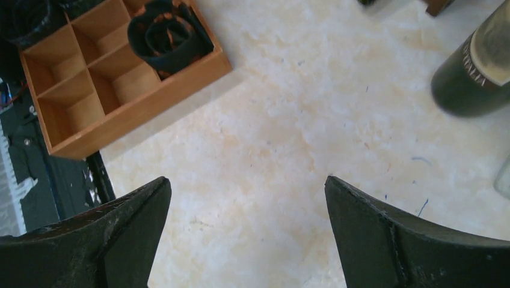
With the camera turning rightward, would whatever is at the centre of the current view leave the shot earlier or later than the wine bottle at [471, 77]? earlier
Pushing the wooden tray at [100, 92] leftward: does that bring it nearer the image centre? no
